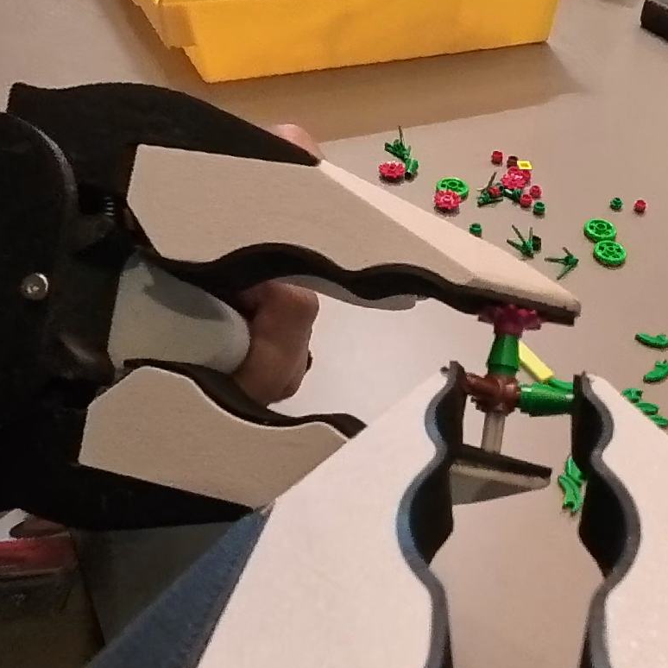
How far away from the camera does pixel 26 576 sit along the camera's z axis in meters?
0.296

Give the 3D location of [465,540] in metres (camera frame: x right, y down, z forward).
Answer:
(0.051, 0.081, 0.259)

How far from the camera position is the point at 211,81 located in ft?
1.656

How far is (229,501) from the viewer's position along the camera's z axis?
156 mm

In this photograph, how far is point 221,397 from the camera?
0.161m

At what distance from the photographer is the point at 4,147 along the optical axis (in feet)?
0.592

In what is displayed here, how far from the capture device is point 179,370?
164 mm

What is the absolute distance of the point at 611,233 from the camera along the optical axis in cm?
39.0

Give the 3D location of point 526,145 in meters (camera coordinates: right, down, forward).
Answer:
(0.130, -0.121, 0.461)

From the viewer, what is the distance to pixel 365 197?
6.20 inches

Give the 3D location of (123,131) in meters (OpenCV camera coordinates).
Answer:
(-0.041, -0.041, 0.177)

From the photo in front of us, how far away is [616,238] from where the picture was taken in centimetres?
39.2
